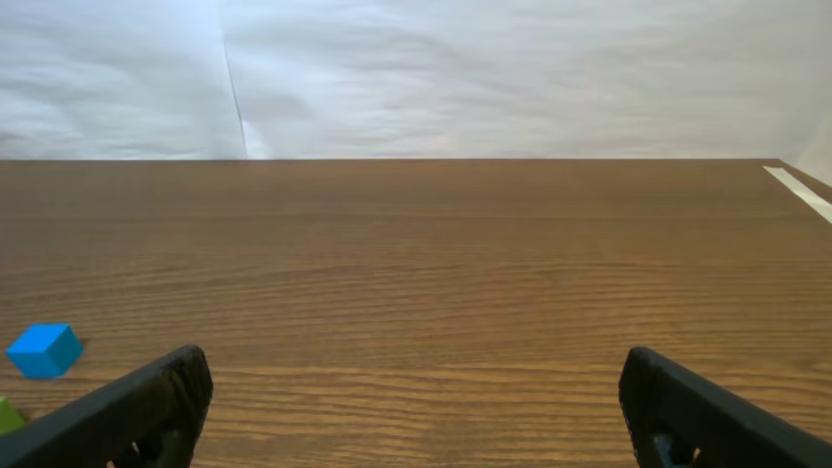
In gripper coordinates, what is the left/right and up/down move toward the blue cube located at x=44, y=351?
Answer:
It's 10.1 inches left and 5.2 inches down in the gripper's frame.
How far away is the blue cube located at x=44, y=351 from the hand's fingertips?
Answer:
Estimated at 12.7 inches.
